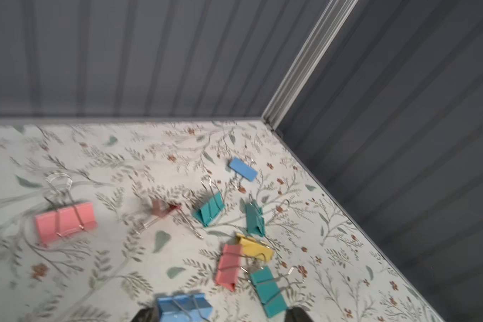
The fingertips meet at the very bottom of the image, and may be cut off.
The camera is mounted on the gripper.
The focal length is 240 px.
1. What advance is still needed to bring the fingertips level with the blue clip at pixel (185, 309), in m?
Around 0.093 m forward.
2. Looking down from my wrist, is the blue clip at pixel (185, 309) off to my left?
yes
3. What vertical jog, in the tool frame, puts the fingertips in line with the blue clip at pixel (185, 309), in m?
You'd move 0.117 m down.
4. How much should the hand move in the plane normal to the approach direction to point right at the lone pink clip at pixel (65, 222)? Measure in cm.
You'd move 15.3 cm left and 5.3 cm down.
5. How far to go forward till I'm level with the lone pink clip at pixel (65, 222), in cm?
It's 13.7 cm.
